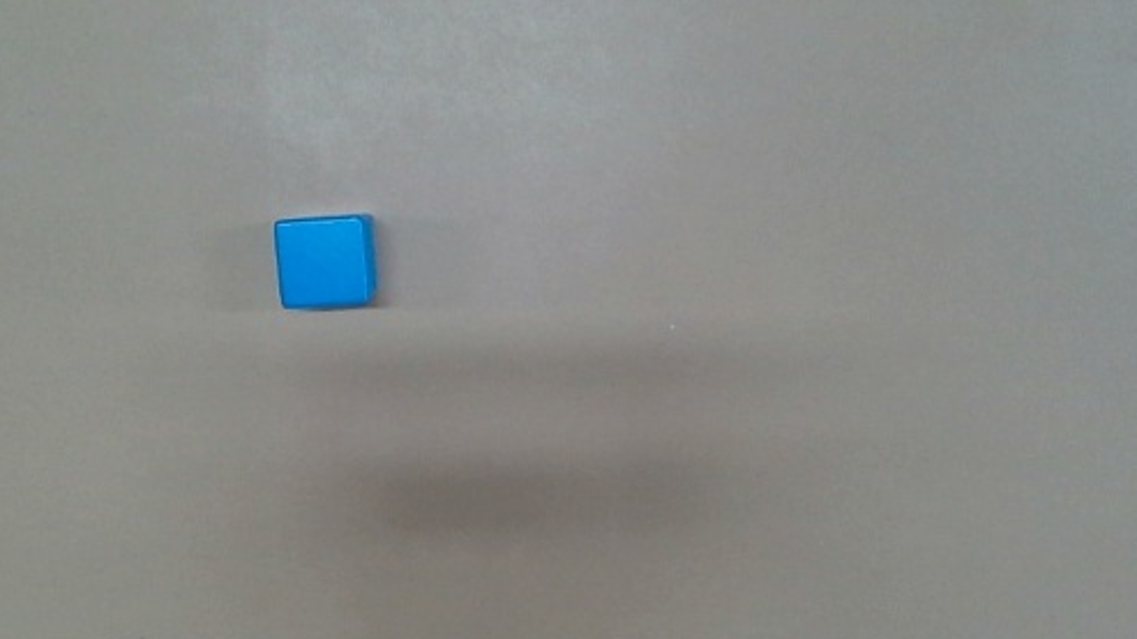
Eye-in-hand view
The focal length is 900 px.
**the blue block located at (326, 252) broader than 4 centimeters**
yes

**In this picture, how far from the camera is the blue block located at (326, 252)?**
about 498 millimeters

